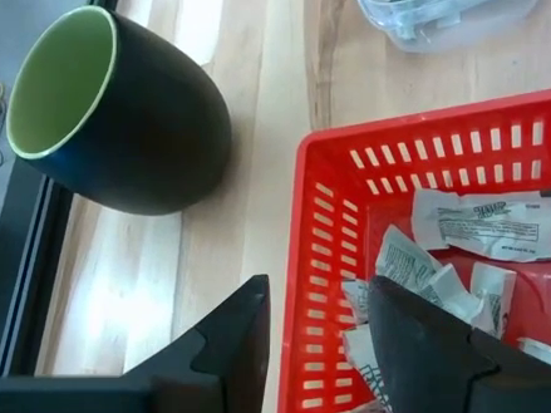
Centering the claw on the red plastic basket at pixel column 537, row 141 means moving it 9 cm to the right and 3 cm up.
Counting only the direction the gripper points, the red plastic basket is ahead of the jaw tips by 6 cm.
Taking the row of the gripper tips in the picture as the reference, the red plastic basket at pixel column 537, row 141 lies above it.
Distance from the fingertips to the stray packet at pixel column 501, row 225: 11 cm.
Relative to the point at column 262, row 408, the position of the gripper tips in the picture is higher.
